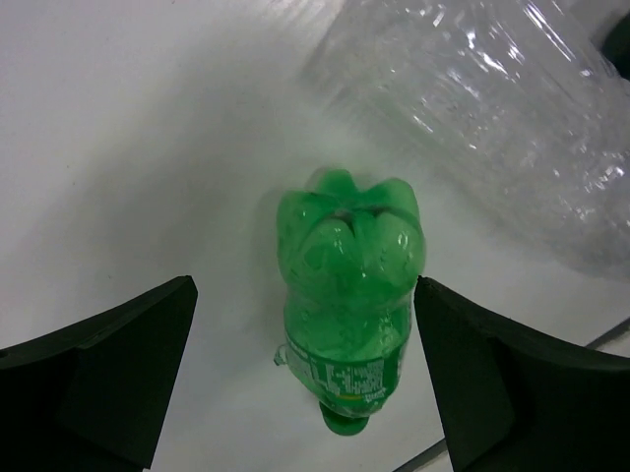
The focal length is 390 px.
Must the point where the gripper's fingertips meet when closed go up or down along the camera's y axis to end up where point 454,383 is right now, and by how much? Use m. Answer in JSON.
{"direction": "down", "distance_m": 0.023}

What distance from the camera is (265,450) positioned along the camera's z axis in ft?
0.88

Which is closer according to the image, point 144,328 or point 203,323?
point 144,328

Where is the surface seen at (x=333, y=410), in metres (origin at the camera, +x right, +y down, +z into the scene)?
(0.007, 0.085, 0.189)

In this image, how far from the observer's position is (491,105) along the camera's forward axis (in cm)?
17.8

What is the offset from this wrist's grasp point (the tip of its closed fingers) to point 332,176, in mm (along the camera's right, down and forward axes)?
(12, -43, 9)

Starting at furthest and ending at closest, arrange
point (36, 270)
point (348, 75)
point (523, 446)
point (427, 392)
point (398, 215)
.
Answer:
point (427, 392)
point (36, 270)
point (348, 75)
point (398, 215)
point (523, 446)

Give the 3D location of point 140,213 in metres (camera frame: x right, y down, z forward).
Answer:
(-0.084, -0.011, 0.182)

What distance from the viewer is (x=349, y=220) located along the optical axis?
139mm

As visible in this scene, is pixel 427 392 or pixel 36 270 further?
pixel 427 392

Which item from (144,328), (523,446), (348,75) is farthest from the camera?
(348,75)

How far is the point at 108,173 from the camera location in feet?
0.56

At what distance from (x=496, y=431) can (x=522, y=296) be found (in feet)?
0.57

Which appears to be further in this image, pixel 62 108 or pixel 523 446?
pixel 62 108

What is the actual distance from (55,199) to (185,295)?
8.8 centimetres

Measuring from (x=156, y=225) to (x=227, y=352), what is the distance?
87mm

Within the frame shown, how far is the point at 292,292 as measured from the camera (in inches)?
6.25

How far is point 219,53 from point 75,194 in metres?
0.09

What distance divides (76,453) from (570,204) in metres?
0.23

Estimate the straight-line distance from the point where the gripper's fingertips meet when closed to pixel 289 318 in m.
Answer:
0.03

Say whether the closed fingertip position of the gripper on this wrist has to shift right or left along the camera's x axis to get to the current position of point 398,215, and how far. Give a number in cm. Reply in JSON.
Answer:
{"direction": "right", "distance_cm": 3.6}

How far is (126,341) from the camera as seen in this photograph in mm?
98

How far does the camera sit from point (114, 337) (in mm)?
92

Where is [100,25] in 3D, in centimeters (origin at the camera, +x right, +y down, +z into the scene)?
(-8.4, -8.2, 14.7)

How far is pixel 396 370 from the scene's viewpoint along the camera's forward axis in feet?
0.57

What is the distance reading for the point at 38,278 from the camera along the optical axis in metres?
0.19

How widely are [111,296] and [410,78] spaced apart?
0.18 m
